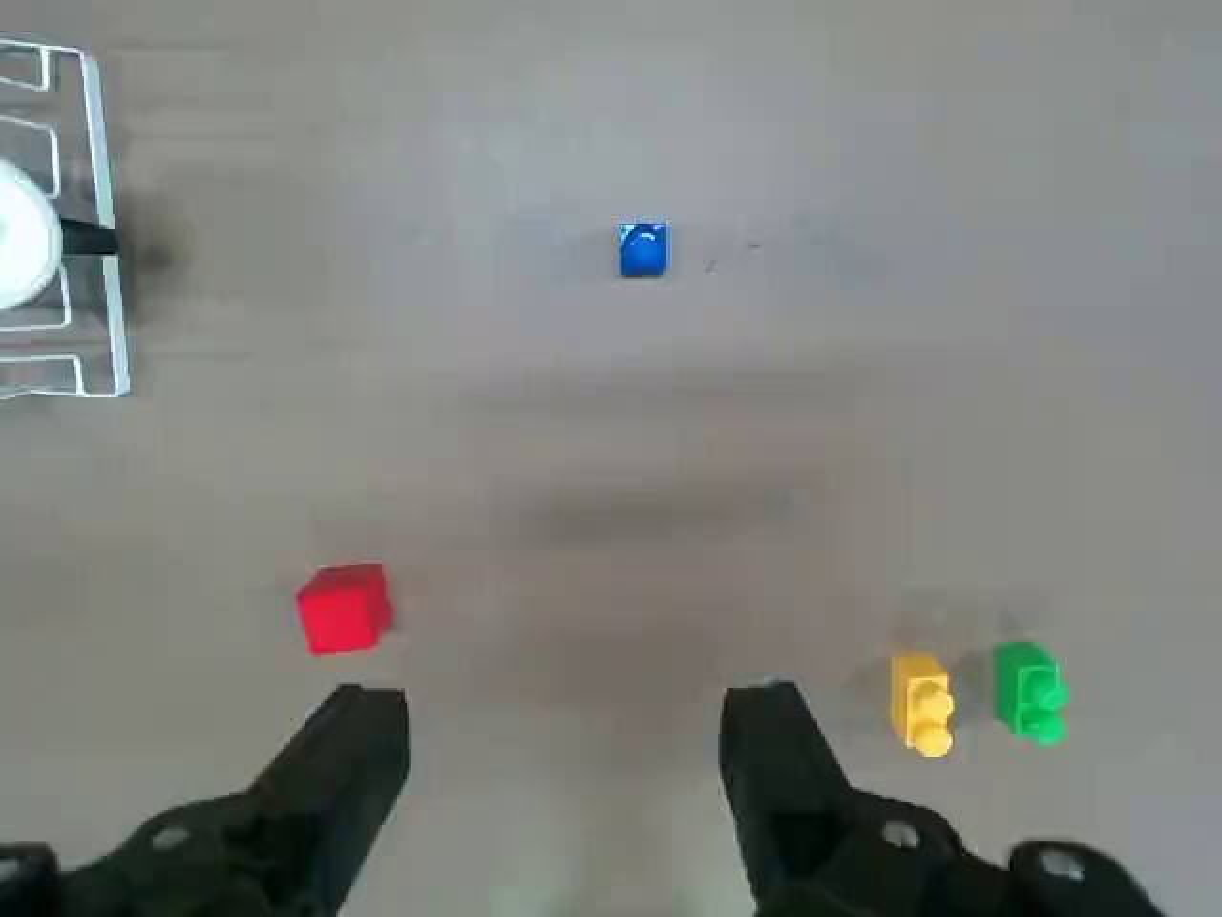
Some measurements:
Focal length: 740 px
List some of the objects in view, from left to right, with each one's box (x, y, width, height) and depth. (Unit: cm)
metal wire rack: [0, 34, 130, 365], 53.0 cm
red cube: [296, 564, 97, 91], 52.7 cm
blue cube: [619, 224, 49, 53], 48.4 cm
yellow toy brick: [892, 653, 63, 104], 56.1 cm
green toy brick: [995, 642, 72, 103], 56.6 cm

